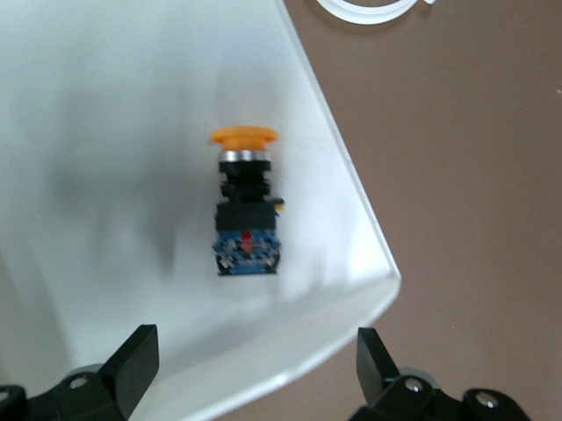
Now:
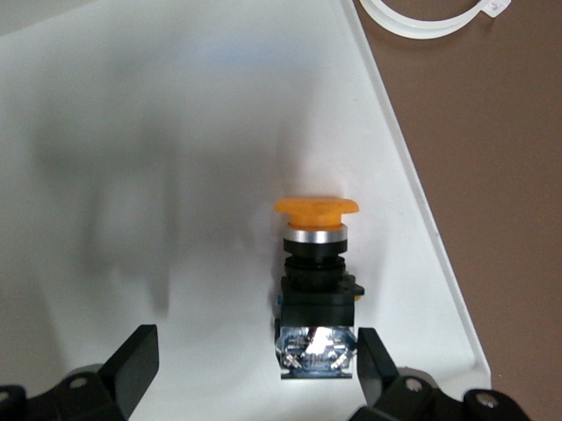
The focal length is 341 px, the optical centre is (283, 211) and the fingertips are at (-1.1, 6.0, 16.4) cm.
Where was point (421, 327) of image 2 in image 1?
[343, 243]
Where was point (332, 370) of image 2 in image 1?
[260, 267]
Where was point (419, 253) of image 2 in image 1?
[338, 181]
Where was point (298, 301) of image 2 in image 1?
[228, 210]
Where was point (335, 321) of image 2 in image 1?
[260, 225]
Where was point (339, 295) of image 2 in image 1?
[262, 204]
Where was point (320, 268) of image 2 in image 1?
[247, 182]
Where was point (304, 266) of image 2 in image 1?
[233, 181]
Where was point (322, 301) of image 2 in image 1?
[248, 209]
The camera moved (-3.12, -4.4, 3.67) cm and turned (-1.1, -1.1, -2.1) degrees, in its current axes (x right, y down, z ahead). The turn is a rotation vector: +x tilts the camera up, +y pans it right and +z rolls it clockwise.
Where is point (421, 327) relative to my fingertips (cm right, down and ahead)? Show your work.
Match in image 1: (343, 243)
Lens distortion: small
With the camera's turn undone = (343, 243) rotated by (1.1, 1.1, 2.1) degrees = (349, 239)
Disparity in y = 239 − 327 = -88 px
Pixels from centre = 239 − 211 = 28 px
Depth = (focal length × move down − pixels from centre × move ahead) / disparity = (341 × (-4.4) − 28 × 3.67) / (-88) = (-1500.4 − 102.76) / (-88) = -1603.16 / (-88) = 18.2 cm
Right of the camera = (x − centre x) × depth / focal length = (421 − 283) × 18.2 / 341 = 7.4 cm
Down from the camera = (y − centre y) × depth / focal length = (327 − 211) × 18.2 / 341 = 6.2 cm
From the fingertips = (right, down, depth) − fingertips = (7.4, 6.2, 18.2) − (-1.1, 6.0, 16.4) = (8.5, 0.2, 1.8) cm
Is that point where the fingertips would close? no
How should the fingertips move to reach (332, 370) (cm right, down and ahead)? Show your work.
Match in image 1: (260, 267)
Lens distortion: small
With the camera's turn undone = (260, 267) rotated by (1.1, 1.1, 2.1) degrees = (265, 259)
Disparity in y = 259 − 370 = -111 px
Pixels from centre = 259 − 211 = 48 px
Depth = (focal length × move down − pixels from centre × move ahead) / disparity = (341 × (-4.4) − 48 × 3.67) / (-111) = (-1500.4 − 176.16) / (-111) = -1676.56 / (-111) = 15.1 cm
Right of the camera = (x − centre x) × depth / focal length = (332 − 283) × 15.1 / 341 = 2.2 cm
Down from the camera = (y − centre y) × depth / focal length = (370 − 211) × 15.1 / 341 = 7.0 cm
From the fingertips = (right, down, depth) − fingertips = (2.2, 7.0, 15.1) − (-1.1, 6.0, 16.4) = (3.3, 1.0, -1.3) cm
Is that point where the fingertips would close? maybe
